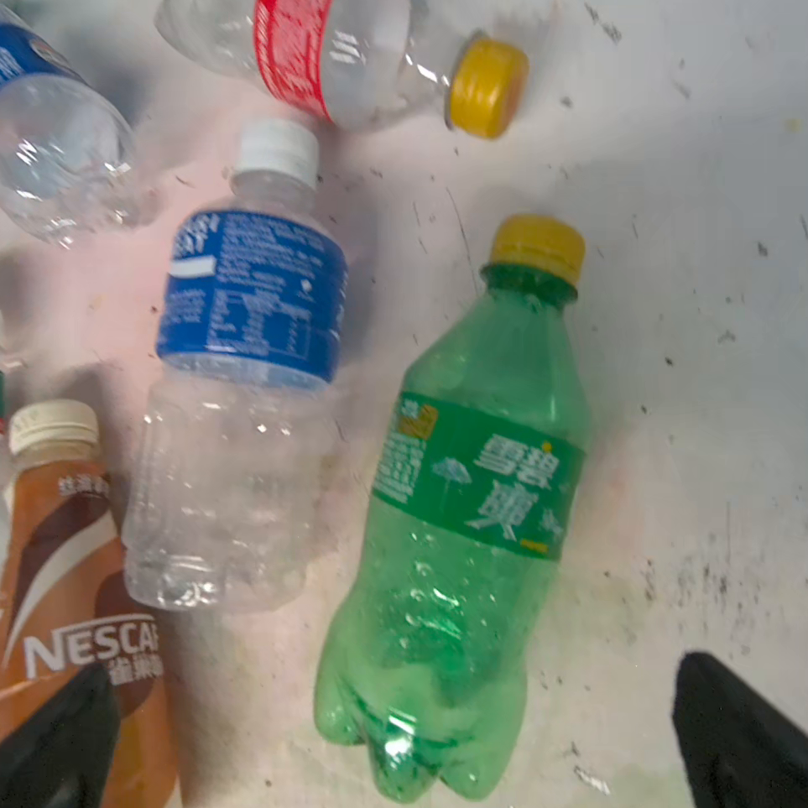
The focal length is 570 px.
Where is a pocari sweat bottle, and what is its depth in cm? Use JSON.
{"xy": [250, 331], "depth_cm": 18.0}
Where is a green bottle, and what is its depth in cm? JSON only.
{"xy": [423, 660], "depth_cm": 15.4}
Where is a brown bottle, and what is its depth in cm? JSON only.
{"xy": [65, 622], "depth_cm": 19.2}
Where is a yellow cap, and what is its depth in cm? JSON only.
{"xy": [490, 73], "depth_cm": 19.2}
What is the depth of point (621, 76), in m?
0.23
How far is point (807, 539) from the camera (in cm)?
18.3
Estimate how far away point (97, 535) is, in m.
0.22
